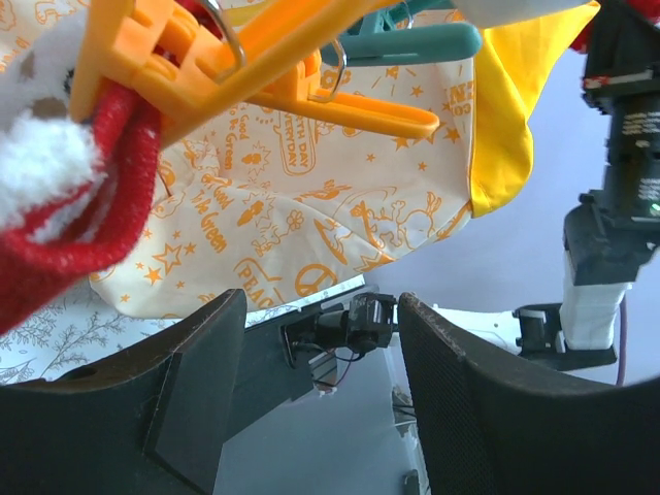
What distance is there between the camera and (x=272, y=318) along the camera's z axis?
0.624m

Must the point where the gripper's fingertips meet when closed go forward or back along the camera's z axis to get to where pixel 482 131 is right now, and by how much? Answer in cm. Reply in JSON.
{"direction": "forward", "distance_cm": 9.5}

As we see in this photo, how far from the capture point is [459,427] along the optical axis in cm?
8.0

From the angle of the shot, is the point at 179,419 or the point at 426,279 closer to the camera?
the point at 179,419

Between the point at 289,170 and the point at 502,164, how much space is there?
0.582 feet

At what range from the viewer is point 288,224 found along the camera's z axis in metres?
0.299

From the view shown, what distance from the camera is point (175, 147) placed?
37.0 cm

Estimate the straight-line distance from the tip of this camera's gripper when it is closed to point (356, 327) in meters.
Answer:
0.489

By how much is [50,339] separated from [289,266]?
237 millimetres

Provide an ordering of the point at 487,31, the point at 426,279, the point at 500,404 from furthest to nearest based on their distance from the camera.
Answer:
1. the point at 426,279
2. the point at 487,31
3. the point at 500,404

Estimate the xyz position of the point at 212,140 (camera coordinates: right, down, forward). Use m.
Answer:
(-0.106, -0.108, 0.395)

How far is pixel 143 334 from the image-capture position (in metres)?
0.433

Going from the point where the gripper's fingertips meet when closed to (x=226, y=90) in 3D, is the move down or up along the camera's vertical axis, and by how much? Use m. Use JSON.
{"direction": "up", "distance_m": 0.053}

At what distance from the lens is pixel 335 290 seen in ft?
2.641

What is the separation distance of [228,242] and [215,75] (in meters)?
0.231

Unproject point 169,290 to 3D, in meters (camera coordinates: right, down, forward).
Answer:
(-0.118, 0.030, 0.314)

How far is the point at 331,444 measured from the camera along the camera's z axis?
0.680 metres

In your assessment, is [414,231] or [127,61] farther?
[414,231]

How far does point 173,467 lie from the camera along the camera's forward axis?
0.081 m

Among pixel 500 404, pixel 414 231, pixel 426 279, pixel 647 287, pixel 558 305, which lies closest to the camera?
pixel 500 404

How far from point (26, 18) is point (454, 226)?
1.306 ft

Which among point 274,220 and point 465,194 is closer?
point 465,194

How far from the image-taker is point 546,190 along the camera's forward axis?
76.4 cm

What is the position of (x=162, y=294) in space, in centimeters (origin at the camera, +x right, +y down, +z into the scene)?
(-12.4, 3.4, 31.3)

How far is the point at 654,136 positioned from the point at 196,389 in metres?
0.409

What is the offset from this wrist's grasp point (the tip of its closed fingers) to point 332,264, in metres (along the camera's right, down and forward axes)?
(0.009, -0.009, 0.139)

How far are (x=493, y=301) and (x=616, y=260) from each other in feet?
1.526
